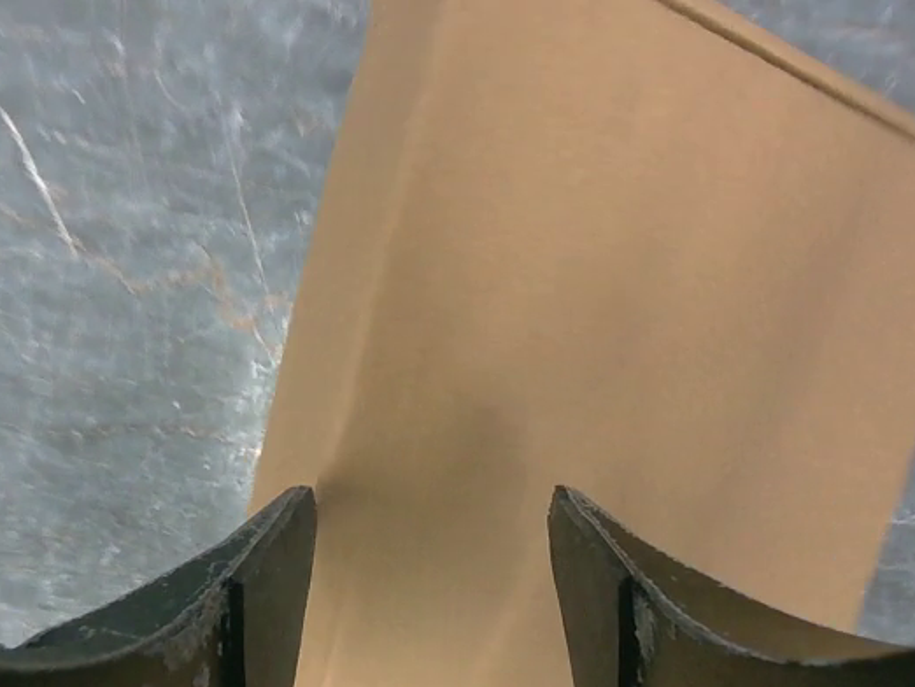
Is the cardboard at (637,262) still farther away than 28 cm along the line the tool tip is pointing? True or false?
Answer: False
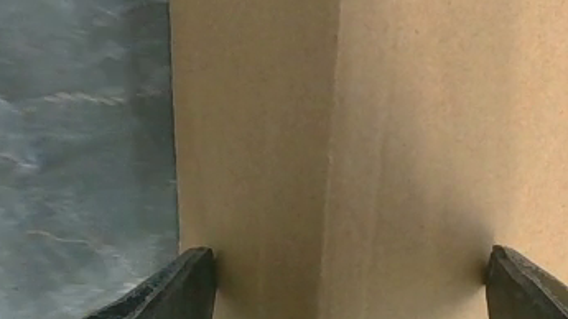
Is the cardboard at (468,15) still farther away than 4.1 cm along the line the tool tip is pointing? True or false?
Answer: False
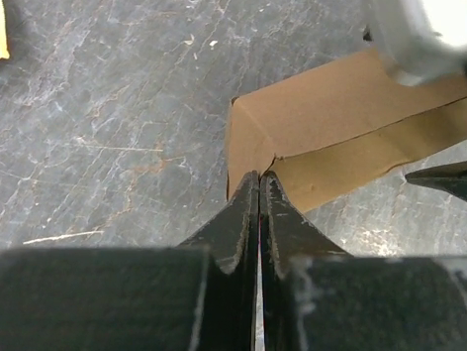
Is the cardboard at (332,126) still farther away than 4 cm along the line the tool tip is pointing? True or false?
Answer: False
